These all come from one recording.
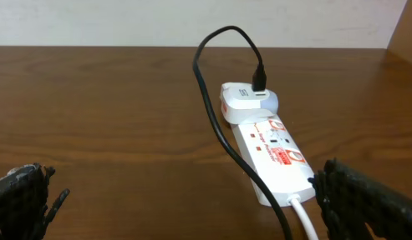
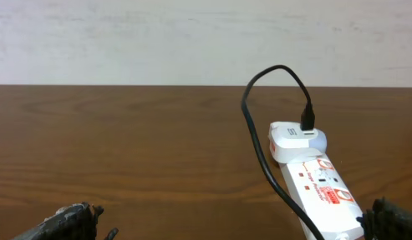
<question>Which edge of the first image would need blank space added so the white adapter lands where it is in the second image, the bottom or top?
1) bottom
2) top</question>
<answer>2</answer>
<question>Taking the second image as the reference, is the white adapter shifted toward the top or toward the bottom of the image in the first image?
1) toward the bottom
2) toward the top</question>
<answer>2</answer>
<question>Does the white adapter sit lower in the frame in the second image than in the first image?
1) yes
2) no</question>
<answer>1</answer>
